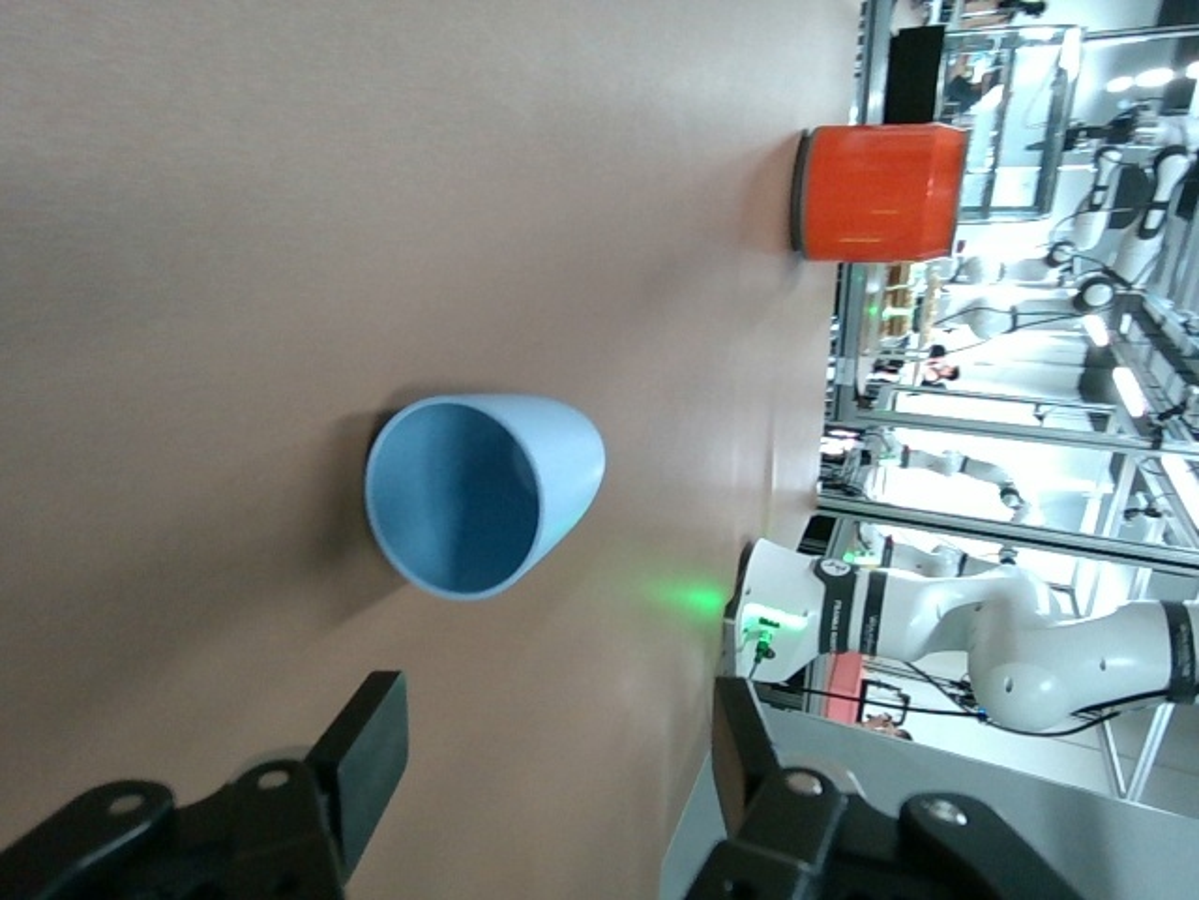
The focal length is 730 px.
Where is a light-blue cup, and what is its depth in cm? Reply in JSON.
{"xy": [480, 479], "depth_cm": 34.9}
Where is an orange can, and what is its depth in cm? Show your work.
Pixel: (875, 188)
Opposite edges: (878, 126), (878, 261)
Apparent span = 261 − 126 = 135 px
Real span ≈ 17.3 cm
Depth = focal length × real span ÷ apparent span = 730 × 17.3 ÷ 135 = 93.5 cm
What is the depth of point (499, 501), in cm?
35.6
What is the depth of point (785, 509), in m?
1.248
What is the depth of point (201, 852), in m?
0.104
